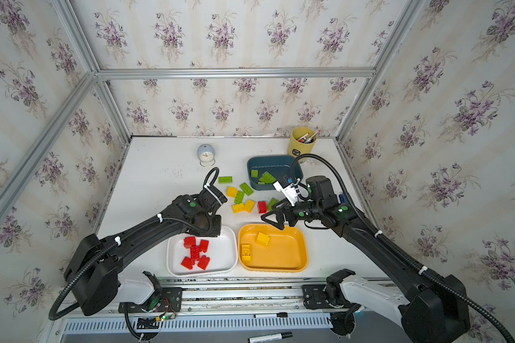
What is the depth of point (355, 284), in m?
0.61
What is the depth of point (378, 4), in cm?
82.4
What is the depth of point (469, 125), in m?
0.64
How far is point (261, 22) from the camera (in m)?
0.89
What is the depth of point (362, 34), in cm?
89.5
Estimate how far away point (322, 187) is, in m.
0.62
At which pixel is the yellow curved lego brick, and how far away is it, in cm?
(246, 246), 84.5 cm
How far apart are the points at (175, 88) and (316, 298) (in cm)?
103.4
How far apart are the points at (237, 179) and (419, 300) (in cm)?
73.6
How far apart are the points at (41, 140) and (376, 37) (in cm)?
125.3
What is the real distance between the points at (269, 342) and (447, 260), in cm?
60.6
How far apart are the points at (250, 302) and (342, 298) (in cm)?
28.2
